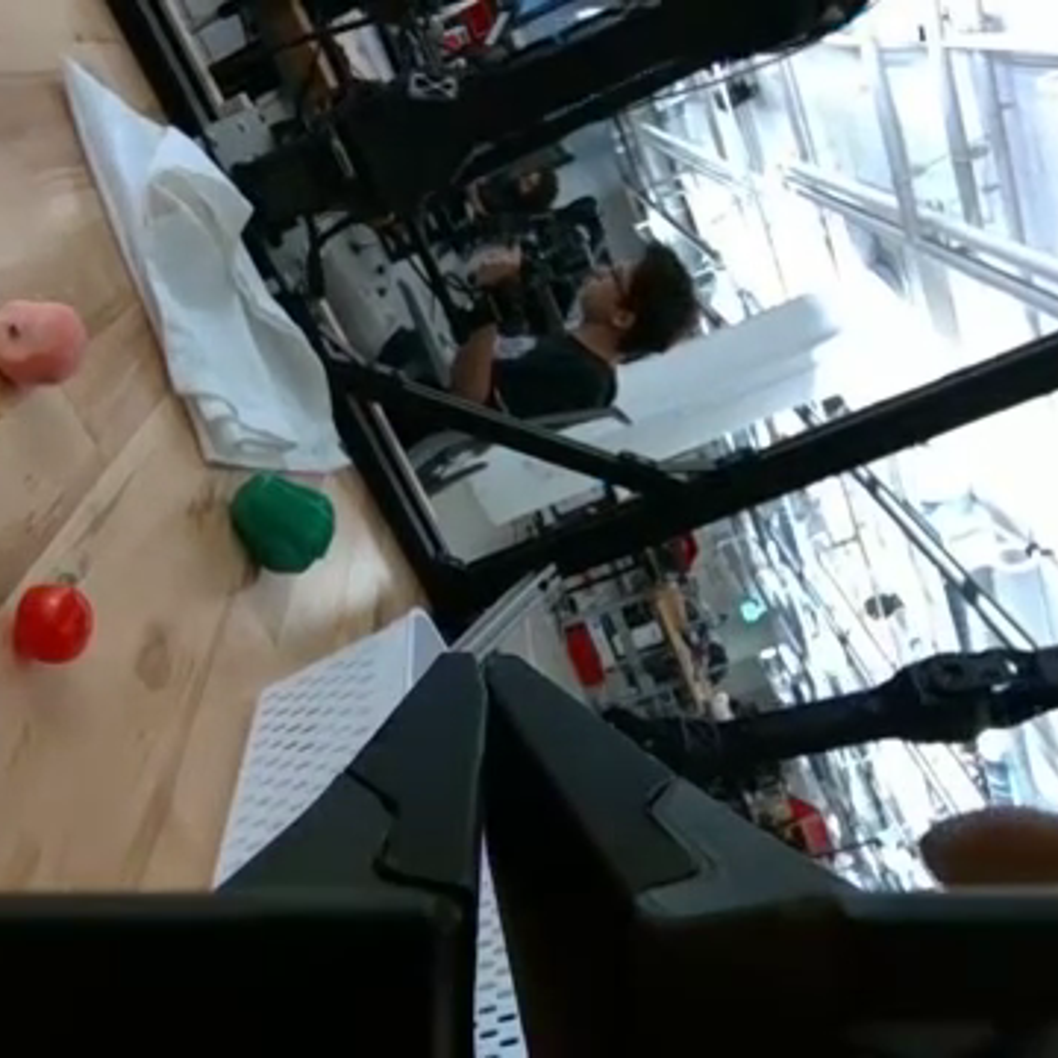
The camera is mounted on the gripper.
Q1. How wide is the glossy round red toy fruit at 54,621 from the gripper's point of view?
A1. Roughly 2.3 cm

